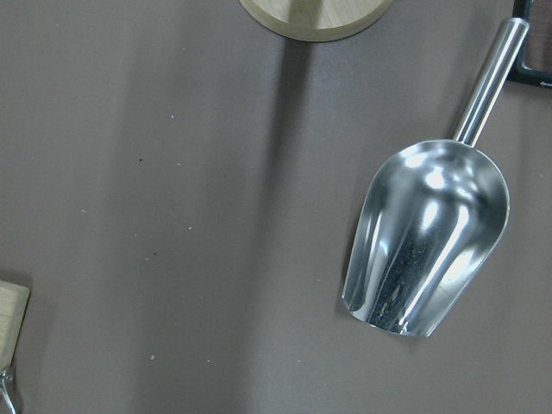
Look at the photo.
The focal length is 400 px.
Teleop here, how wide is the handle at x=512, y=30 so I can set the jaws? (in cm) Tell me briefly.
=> Approximately 2 cm.
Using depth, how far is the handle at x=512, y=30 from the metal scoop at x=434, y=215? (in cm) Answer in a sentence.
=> I'd say 14 cm.
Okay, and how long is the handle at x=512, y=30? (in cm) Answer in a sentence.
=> I'd guess 10 cm.
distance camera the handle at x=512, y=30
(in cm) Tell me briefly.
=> Maybe 28 cm.
